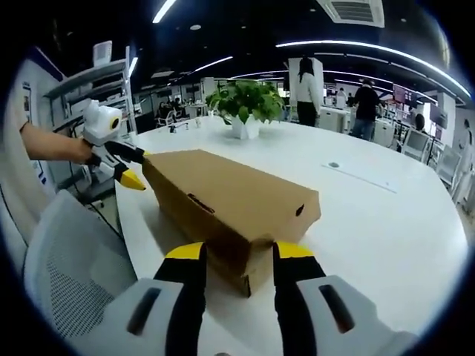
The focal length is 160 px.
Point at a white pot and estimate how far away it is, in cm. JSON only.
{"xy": [243, 131], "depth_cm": 75.2}
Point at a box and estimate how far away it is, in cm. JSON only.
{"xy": [234, 207], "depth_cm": 13.2}
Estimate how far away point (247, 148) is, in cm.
64.3
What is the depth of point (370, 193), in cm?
31.0
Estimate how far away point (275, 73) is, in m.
5.032
